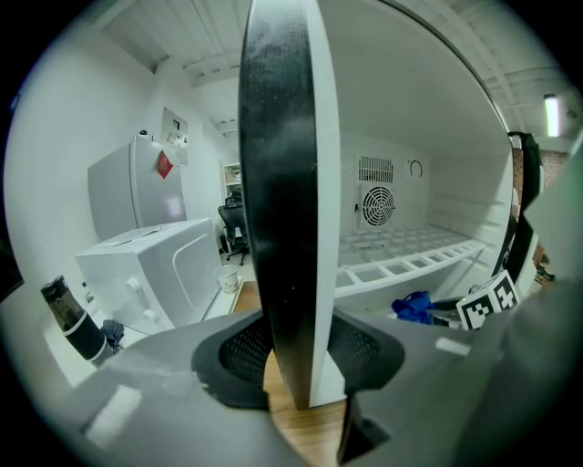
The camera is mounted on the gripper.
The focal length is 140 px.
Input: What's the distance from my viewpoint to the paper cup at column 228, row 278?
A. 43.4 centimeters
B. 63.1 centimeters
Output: A
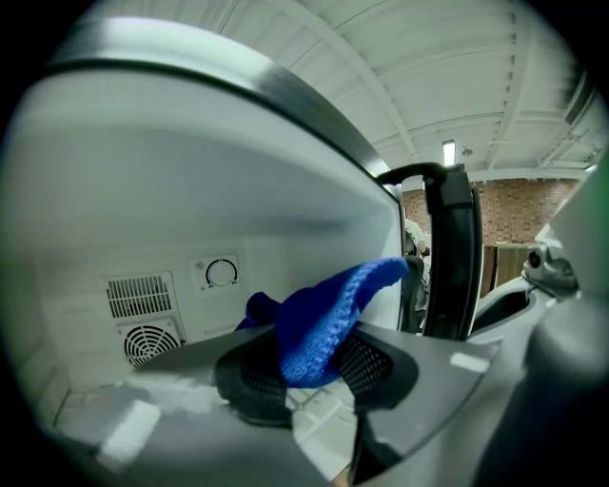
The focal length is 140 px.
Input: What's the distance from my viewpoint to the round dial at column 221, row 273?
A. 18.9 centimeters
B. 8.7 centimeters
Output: A
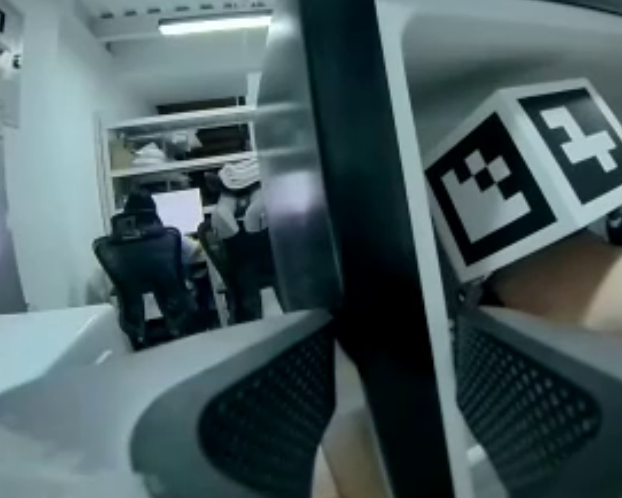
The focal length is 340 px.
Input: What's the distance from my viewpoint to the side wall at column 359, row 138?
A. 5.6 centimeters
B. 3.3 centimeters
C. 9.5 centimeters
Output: C
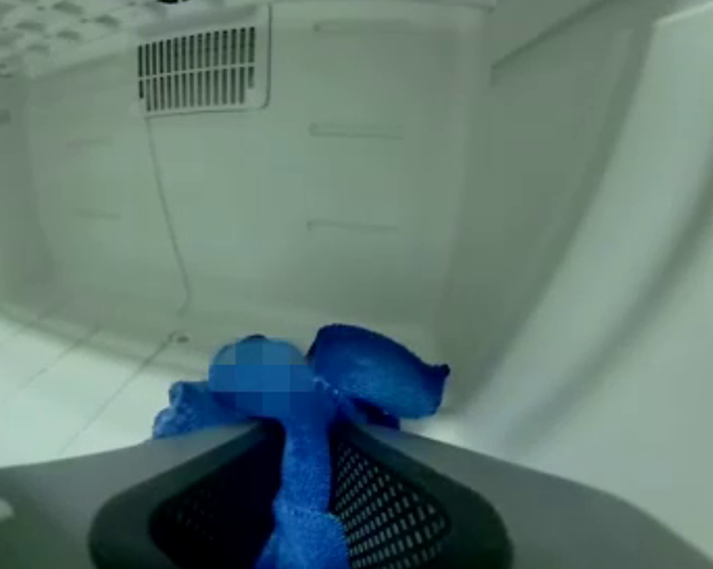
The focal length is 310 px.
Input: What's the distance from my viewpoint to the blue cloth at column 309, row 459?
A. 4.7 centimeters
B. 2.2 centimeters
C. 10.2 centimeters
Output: C
